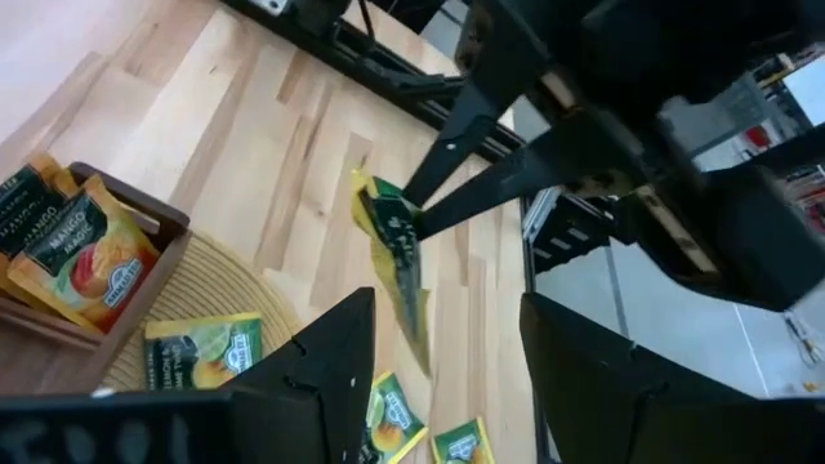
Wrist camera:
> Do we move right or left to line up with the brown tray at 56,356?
left
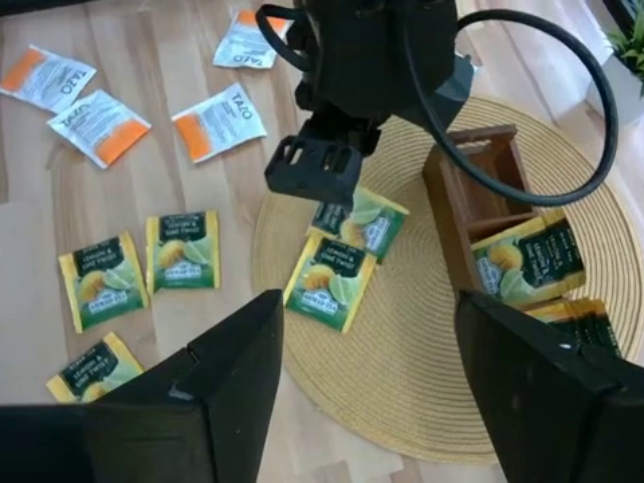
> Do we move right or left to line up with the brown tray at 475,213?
right
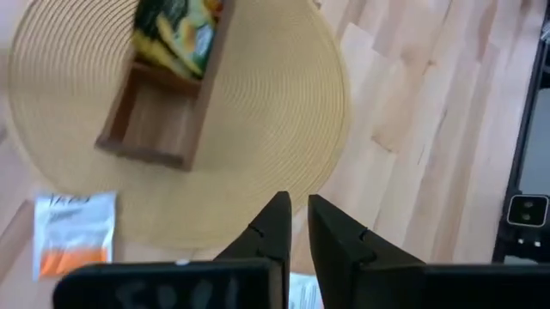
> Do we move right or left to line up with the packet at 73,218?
left
